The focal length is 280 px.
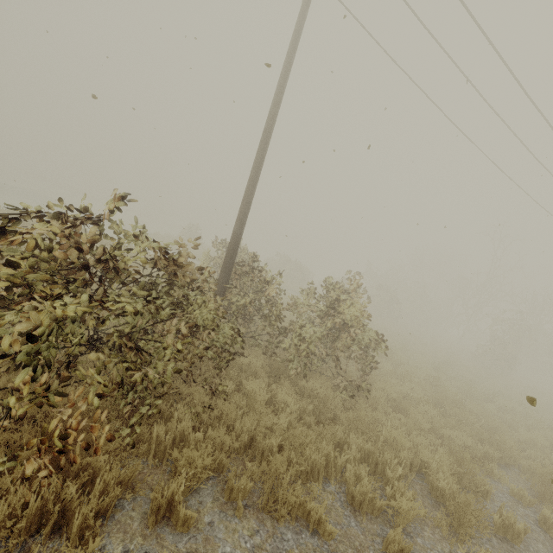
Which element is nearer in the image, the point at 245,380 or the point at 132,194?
the point at 245,380

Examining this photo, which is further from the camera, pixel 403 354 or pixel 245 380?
pixel 403 354

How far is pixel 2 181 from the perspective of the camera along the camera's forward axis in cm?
2952

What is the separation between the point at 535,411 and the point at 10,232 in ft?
62.3

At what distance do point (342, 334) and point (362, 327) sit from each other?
527 millimetres

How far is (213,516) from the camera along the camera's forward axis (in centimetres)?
302

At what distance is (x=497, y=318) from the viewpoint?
24094mm

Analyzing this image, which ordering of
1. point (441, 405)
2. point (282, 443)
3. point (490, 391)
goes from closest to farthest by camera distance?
point (282, 443), point (441, 405), point (490, 391)

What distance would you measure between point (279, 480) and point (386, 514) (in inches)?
75.5

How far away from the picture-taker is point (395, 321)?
28906 mm

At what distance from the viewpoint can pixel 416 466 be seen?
502 cm

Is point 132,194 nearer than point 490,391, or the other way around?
point 490,391

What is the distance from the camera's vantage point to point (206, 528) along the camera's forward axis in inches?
113

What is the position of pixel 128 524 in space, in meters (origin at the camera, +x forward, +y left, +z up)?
(2.66, 1.42, -2.38)

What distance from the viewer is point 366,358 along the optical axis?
7445 millimetres

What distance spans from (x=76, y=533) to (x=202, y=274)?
3325 mm

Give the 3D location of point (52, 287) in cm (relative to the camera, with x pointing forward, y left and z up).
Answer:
(287, 233, -11)

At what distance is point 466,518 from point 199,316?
492 centimetres

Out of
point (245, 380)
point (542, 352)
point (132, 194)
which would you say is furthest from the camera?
point (132, 194)

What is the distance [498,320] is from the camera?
23781 millimetres

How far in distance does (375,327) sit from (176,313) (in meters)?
20.0

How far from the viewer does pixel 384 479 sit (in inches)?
182
